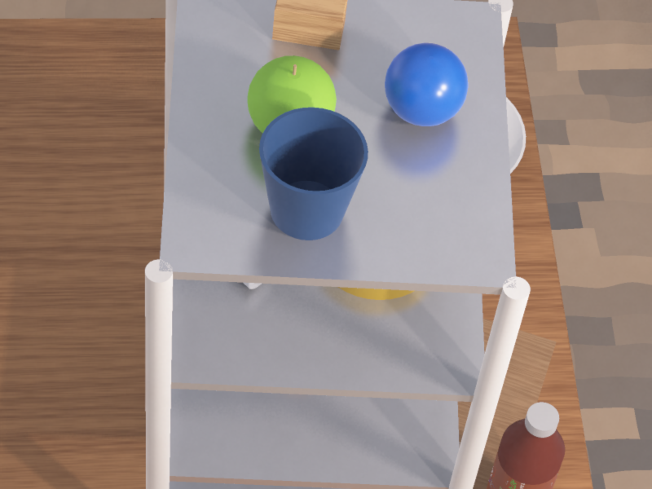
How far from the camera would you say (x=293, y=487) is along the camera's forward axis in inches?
77.00

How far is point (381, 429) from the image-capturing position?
5.939ft

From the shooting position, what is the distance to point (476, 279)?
1.512 meters

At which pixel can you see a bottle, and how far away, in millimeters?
(530, 451), 1831 millimeters

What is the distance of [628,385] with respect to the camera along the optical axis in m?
2.784

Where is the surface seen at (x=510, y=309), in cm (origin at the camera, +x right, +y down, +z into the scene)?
(14.2, 5.0, 151.6)

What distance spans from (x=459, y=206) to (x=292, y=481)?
1.174ft

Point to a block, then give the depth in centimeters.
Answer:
[310, 22], 160.7 centimeters

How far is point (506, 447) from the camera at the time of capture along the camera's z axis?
1.850 metres

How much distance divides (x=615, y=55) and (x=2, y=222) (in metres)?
1.322

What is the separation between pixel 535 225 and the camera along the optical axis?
217.2 cm

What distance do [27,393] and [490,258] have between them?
26.09 inches

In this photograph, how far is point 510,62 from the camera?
2303 millimetres

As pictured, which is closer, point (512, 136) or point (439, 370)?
point (439, 370)

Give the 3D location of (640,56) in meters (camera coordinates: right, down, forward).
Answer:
(0.500, -0.299, 3.133)

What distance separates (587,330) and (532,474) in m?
1.009

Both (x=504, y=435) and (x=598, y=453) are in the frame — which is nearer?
(x=504, y=435)

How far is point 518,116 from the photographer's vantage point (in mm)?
2210

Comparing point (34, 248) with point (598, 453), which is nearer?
point (34, 248)
